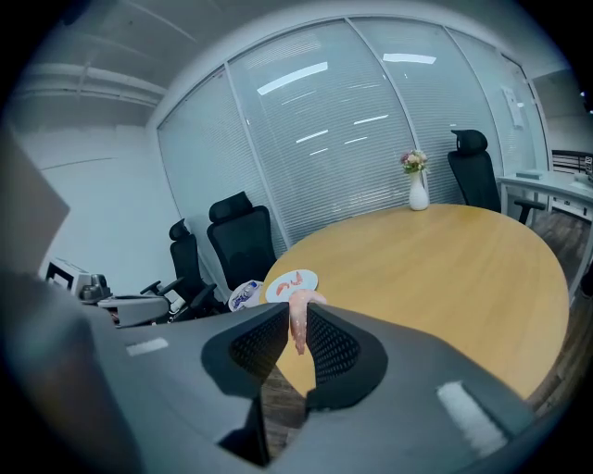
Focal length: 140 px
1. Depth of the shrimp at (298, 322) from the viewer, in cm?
10.0 cm
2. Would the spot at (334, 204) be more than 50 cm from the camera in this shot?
yes
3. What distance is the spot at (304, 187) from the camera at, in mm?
907 mm
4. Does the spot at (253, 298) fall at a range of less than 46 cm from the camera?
no
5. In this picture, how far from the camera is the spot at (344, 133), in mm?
731 mm
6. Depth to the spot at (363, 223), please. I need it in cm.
68.7 cm
